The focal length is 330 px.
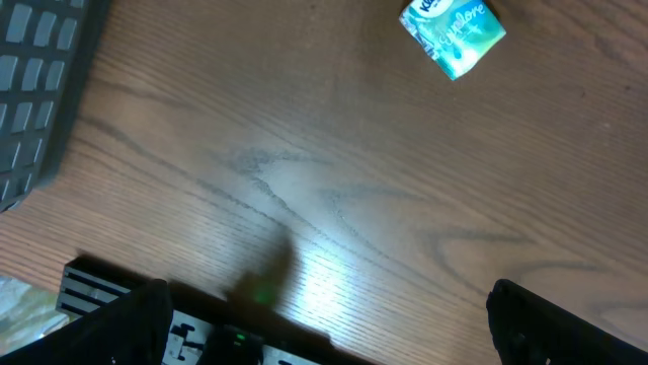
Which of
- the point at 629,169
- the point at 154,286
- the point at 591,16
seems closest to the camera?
the point at 154,286

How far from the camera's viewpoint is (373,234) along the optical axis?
347 mm

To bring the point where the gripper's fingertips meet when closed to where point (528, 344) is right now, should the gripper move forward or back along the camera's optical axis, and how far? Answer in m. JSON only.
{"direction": "back", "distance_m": 0.021}

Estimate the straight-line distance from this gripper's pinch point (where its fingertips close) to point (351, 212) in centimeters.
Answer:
25.0

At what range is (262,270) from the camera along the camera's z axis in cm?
36.3

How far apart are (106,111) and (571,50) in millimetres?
456

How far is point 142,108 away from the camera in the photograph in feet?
1.091

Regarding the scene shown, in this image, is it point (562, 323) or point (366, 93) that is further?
point (366, 93)

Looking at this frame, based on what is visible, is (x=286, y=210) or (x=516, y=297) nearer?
(x=516, y=297)

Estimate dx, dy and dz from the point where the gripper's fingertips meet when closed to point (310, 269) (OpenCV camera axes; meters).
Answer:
(-0.016, 0.060, 0.264)

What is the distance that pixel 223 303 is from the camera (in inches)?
14.76

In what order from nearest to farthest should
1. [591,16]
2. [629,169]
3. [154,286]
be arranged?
1. [154,286]
2. [591,16]
3. [629,169]

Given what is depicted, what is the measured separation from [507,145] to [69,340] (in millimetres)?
350

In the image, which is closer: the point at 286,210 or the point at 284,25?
the point at 284,25

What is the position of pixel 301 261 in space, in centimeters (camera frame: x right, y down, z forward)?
(-2.7, 8.5, 35.8)

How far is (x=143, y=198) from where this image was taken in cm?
35.3

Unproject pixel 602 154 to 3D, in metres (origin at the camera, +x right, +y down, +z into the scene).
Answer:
(0.271, -0.028, 0.317)

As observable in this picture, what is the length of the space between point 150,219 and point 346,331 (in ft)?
0.826

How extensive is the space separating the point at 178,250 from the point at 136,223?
55 mm

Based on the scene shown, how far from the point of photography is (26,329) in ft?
1.309

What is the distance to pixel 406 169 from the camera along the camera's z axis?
13.03 inches

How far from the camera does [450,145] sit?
324 mm

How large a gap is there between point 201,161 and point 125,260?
0.151m

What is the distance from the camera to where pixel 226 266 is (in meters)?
0.364

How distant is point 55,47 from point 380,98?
0.915 ft

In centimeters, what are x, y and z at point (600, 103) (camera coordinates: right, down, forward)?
(26.0, -7.5, 30.7)

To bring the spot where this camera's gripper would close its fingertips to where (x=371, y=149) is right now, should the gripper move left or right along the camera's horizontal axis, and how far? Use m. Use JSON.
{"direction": "right", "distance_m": 0.046}
